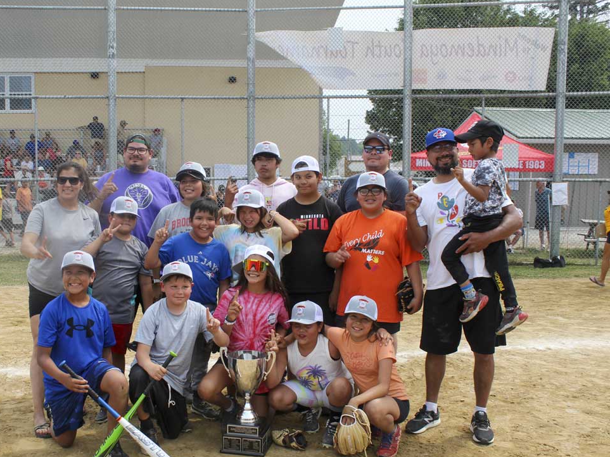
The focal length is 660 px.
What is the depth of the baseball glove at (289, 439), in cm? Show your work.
Opposite edges: (271, 435), (307, 442)
True size ≈ 23.3 cm
Size in the image = √((307 - 271)² + (442 - 435)²) = 37 px
Distance from the camera = focal length × true size / size in the image = 660 × 23.3 / 37 = 415.6 cm
